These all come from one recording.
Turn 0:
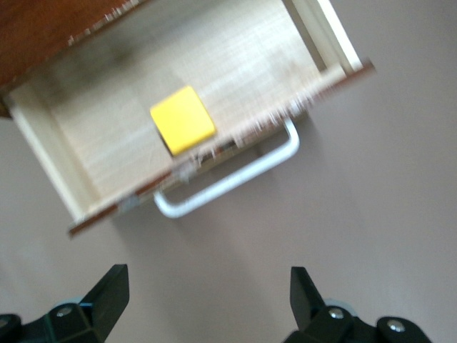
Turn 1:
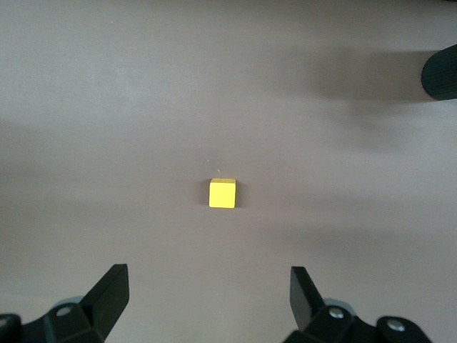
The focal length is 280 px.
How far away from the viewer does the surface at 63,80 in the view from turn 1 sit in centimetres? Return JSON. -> {"answer_cm": 56}
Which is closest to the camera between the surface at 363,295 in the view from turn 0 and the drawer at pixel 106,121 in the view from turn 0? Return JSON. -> {"answer": "drawer at pixel 106,121 in the view from turn 0"}
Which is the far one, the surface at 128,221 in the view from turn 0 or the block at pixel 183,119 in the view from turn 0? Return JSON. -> {"answer": "surface at 128,221 in the view from turn 0"}
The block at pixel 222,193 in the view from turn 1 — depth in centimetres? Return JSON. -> {"answer_cm": 53}
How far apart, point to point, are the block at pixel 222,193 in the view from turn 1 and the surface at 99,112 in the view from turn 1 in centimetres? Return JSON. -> {"answer_cm": 31}
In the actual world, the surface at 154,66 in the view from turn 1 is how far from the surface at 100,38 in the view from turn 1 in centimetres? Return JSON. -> {"answer_cm": 12}
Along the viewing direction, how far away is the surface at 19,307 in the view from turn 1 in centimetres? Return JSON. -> {"answer_cm": 64}
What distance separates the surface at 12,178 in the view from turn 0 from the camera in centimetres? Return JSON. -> {"answer_cm": 45}
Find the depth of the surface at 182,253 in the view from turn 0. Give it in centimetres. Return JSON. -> {"answer_cm": 45}
